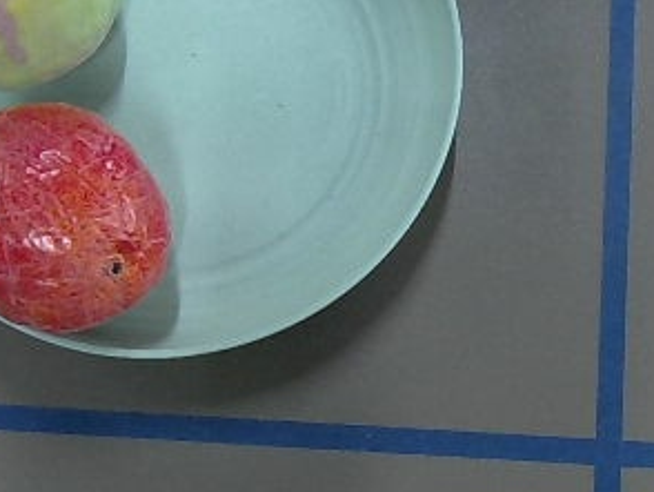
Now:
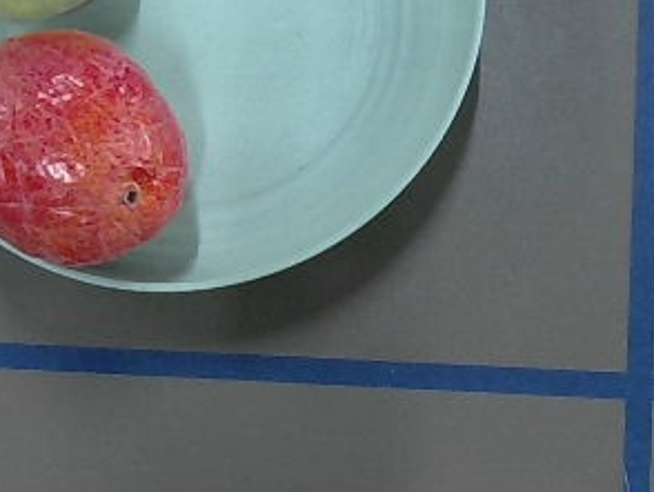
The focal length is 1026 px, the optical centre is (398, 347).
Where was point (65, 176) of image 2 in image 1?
[51, 249]
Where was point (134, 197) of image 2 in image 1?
[118, 268]
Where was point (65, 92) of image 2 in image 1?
[53, 167]
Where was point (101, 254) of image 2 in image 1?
[84, 322]
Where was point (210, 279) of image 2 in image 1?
[190, 345]
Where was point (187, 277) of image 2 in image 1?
[168, 343]
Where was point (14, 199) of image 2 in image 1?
[0, 270]
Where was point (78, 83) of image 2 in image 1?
[66, 159]
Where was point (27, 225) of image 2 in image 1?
[13, 296]
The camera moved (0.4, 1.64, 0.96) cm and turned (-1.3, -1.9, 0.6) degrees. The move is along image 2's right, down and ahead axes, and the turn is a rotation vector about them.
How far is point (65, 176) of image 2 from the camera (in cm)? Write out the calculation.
Match in image 1: (51, 249)
Lens distortion: small
Corrected for the turn = (51, 249) rotated by (1.3, 1.9, -0.6) degrees = (87, 230)
Parallax in y = 230 − 176 = 54 px
Pixels from centre = 230 − 347 = -117 px
Depth = (focal length × move down − pixels from centre × move ahead) / parallax = (1026 × 1.64 − (-117) × 0.96) / 54 = (1682.64 − (-112.32)) / 54 = 1794.96 / 54 = 33.2 cm
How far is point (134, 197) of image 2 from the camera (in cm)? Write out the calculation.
Match in image 1: (118, 268)
Lens distortion: small
Corrected for the turn = (118, 268) rotated by (1.3, 1.9, -0.6) degrees = (153, 248)
Parallax in y = 248 − 197 = 51 px
Pixels from centre = 248 − 347 = -99 px
Depth = (focal length × move down − pixels from centre × move ahead) / parallax = (1026 × 1.64 − (-99) × 0.96) / 51 = (1682.64 − (-95.04)) / 51 = 1777.68 / 51 = 34.9 cm
